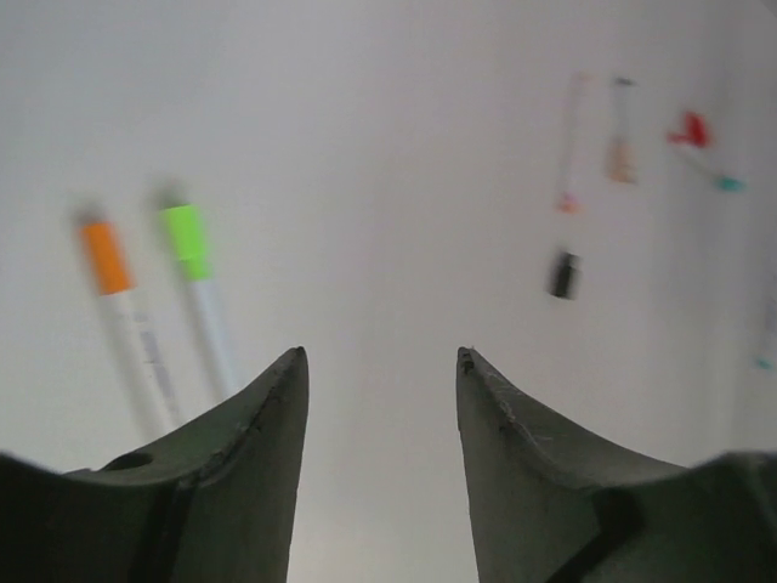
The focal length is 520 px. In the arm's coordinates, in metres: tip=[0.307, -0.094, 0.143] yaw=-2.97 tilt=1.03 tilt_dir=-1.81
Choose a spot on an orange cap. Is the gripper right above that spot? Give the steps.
Orange cap: at (96, 231)
Spot straight below the gripper: (234, 334)
Error right in the image ~ -0.062 m
Error up in the image ~ 0.046 m
Image right, in the arm's axes = (cos(yaw), sin(yaw)) = (cos(-2.97), sin(-2.97)) = (-0.985, -0.171)
Image up, in the arm's axes = (-sin(yaw), cos(yaw)) = (0.171, -0.985)
Move = error right * image right + error up * image up = -0.062 * (-0.985, -0.171) + 0.046 * (0.171, -0.985) = (0.069, -0.035) m
Target = tip + move = (0.307, -0.094) + (0.069, -0.035) = (0.376, -0.129) m
Distance to move = sqrt(0.069**2 + (-0.035)**2) = 0.077 m
Lined up (within 0.02 m)? 0.077 >= 0.02, so no
